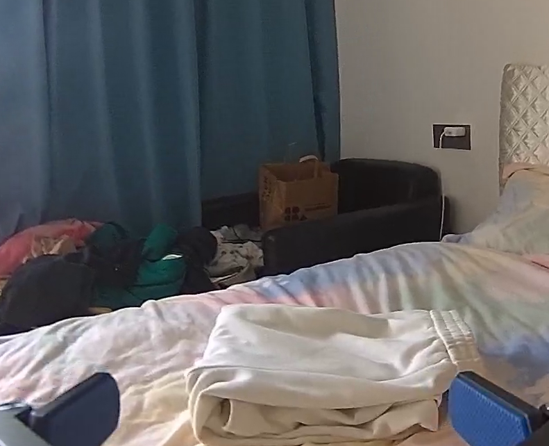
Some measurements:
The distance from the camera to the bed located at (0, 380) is 2.2 ft.
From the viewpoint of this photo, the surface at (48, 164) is 5.5 ft away.
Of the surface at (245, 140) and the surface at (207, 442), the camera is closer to the surface at (207, 442).
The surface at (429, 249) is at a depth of 3.6 ft.
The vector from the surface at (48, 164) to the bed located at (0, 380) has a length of 3.8 ft.
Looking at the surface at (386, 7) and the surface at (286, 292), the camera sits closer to the surface at (286, 292).
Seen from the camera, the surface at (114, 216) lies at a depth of 6.0 ft.
